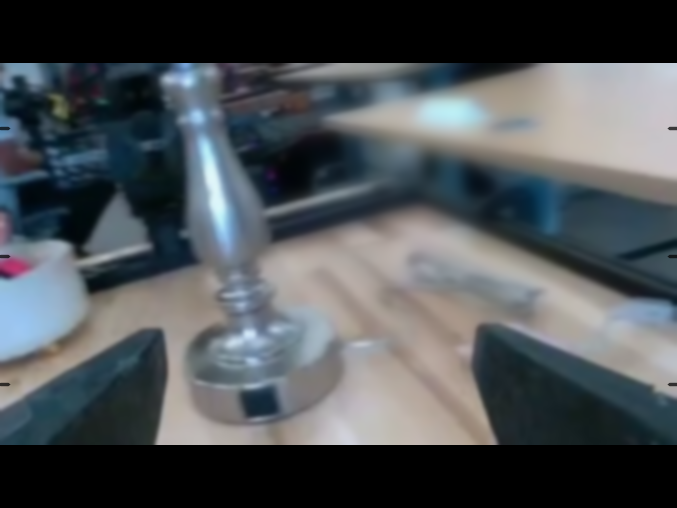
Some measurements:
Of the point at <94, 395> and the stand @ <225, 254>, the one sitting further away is the stand @ <225, 254>.
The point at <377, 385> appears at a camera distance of 41.3 cm.
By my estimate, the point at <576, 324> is 44.9 cm from the camera.
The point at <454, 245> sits 63.2 cm from the camera.
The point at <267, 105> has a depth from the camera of 211.2 cm.
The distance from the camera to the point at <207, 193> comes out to 36.4 cm.
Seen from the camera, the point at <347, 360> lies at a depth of 44.9 cm.
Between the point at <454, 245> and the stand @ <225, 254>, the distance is 33.3 cm.
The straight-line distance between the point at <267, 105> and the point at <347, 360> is 181.9 cm.
